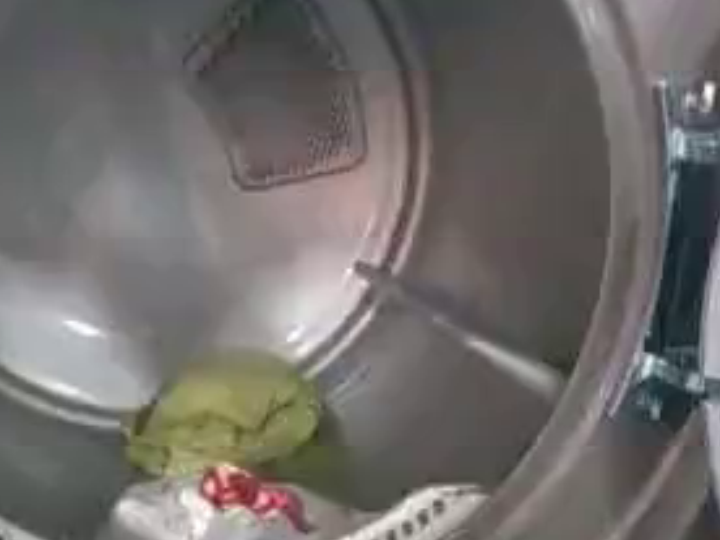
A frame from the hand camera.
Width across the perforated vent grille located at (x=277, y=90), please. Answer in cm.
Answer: Around 2.2 cm, I'd say.
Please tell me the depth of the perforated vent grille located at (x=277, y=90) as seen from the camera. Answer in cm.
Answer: The camera is 12.7 cm from the perforated vent grille located at (x=277, y=90).
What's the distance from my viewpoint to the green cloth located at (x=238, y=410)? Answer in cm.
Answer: Roughly 11.7 cm from the viewpoint.
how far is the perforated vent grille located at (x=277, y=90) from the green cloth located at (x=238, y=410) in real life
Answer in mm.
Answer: About 48 mm apart.
